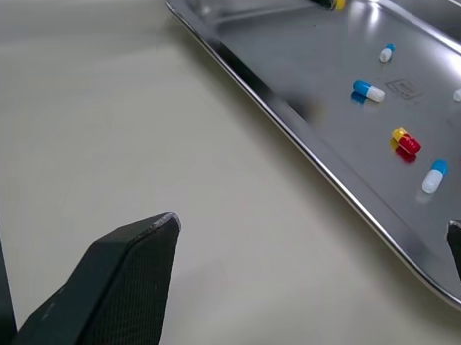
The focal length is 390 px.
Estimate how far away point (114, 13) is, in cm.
28.7
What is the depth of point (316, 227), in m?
0.17
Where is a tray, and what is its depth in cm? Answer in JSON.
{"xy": [296, 55], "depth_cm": 26.7}
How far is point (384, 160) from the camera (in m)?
0.20
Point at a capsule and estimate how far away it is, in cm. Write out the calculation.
Pixel: (374, 93)
Endpoints: (354, 84), (383, 98)
Size in pixels = sqrt((383 - 354)^2 + (98 - 84)^2) = 32 px
Real size: about 2.0 cm
Depth = focal length * real size / size in pixels = 390 * 2.0 / 32 = 24.4 cm
